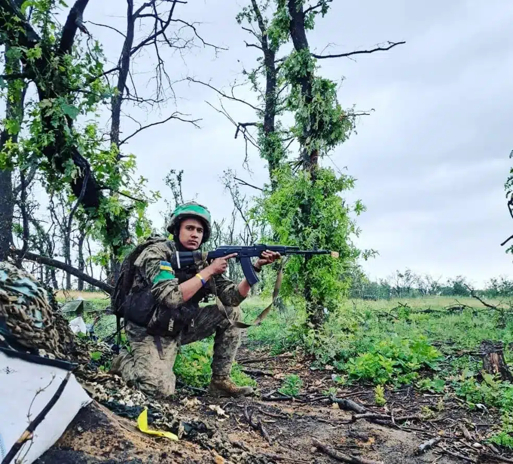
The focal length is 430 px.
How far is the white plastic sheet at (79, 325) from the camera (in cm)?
546.9
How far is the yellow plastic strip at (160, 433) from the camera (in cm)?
271.3
